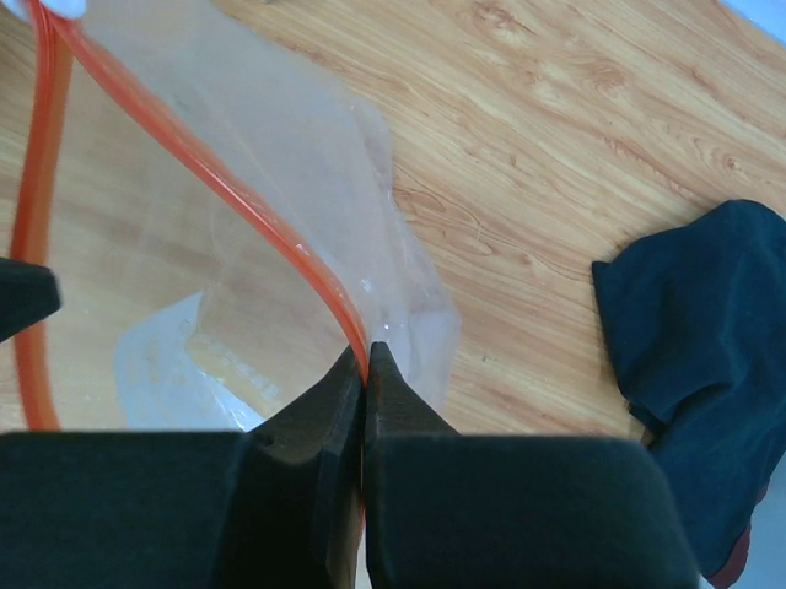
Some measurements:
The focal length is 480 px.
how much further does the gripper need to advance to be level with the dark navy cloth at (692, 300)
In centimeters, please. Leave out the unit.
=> 15.6
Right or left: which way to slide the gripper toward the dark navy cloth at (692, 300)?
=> right
